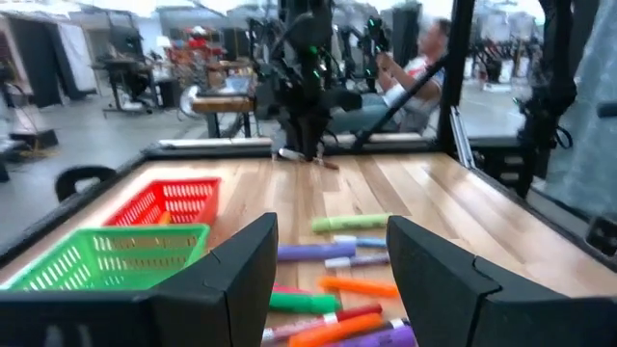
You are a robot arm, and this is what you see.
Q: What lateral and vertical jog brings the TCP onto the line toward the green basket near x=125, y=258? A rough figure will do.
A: 225 millimeters to the left; 157 millimeters down
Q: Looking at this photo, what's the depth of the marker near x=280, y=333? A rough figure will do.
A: Approximately 281 millimeters
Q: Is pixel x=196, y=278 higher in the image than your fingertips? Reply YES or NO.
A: NO
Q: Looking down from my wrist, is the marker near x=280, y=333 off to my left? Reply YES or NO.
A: YES
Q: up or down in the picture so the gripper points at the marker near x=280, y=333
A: Down
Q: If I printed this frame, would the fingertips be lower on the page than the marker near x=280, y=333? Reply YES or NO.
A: NO
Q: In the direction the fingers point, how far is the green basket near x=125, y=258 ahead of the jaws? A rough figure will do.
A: Approximately 209 millimeters
